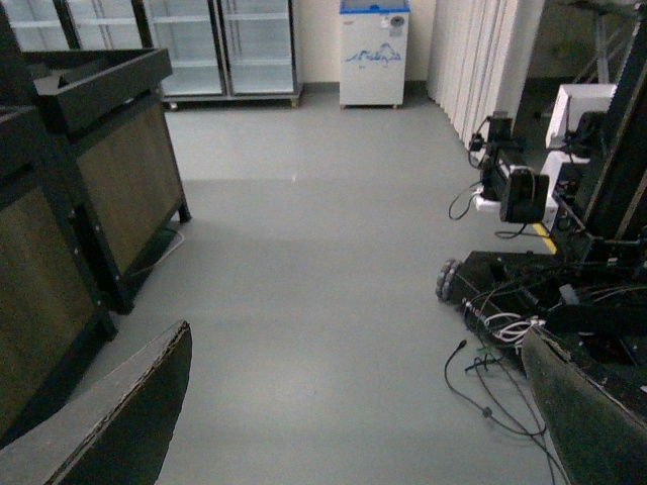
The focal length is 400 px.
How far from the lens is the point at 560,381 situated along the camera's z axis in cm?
8.6

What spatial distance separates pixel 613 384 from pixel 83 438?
9.4 centimetres

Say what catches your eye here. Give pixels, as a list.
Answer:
- white chest freezer (374, 50)

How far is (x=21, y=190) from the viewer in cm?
96.1

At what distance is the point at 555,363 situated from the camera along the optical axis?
0.09 metres

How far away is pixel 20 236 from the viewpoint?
951 millimetres

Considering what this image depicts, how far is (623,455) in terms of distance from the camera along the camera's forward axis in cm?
7.1

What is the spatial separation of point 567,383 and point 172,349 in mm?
84

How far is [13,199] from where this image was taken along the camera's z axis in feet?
3.08

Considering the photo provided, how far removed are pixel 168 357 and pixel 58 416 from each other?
2.2cm

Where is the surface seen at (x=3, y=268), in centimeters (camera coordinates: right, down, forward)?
(-72.3, 4.7, 89.9)

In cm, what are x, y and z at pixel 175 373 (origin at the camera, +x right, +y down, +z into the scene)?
(-3.3, 2.8, 8.9)

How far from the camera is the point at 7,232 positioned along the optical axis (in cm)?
91.7

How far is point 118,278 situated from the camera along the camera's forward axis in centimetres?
129.3

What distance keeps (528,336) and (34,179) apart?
120.5cm
